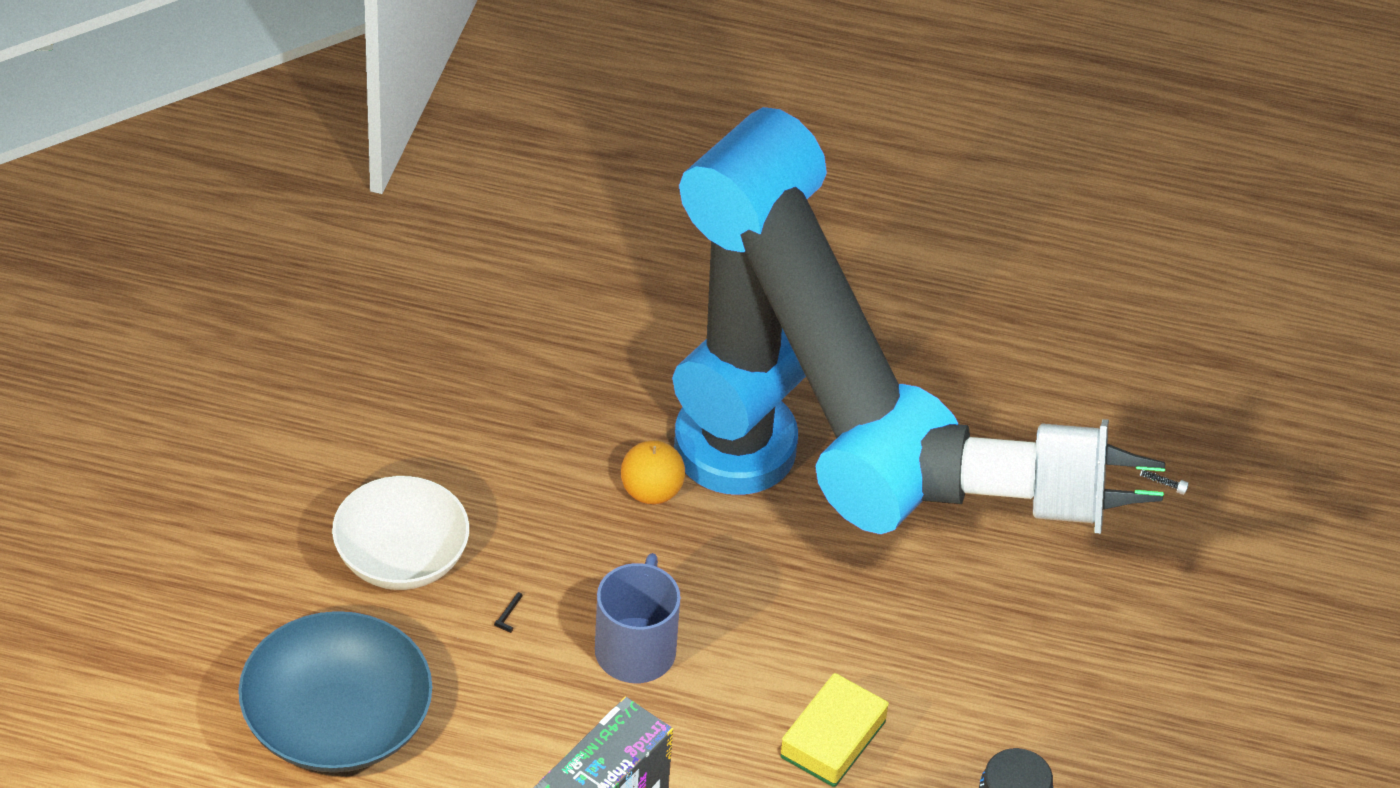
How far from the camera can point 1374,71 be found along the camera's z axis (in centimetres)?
411.2

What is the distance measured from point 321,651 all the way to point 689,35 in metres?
0.99

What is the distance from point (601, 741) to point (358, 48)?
4.014ft

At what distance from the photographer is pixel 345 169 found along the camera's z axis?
12.870 ft

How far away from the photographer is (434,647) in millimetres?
3495

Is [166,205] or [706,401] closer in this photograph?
[706,401]

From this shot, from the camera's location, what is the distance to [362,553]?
3.56 metres

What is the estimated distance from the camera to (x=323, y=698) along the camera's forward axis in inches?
135.55

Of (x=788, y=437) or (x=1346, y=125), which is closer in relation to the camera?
(x=788, y=437)

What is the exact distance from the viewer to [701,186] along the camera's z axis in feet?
10.99

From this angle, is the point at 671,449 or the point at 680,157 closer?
the point at 671,449

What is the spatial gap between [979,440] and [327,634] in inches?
26.98

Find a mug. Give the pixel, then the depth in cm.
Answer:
(637, 622), 352.3 cm

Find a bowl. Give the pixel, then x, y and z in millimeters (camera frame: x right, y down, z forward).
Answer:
(400, 532), at (-306, 142, 3583)

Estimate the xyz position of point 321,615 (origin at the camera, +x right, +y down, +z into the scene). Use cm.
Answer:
(-37.3, 21.9, 345.7)

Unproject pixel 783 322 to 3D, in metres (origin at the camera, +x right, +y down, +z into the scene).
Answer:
(0.079, -0.068, 3.333)

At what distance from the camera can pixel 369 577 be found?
137.41 inches

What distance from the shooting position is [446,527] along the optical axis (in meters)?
3.57

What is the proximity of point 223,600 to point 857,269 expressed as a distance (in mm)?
813
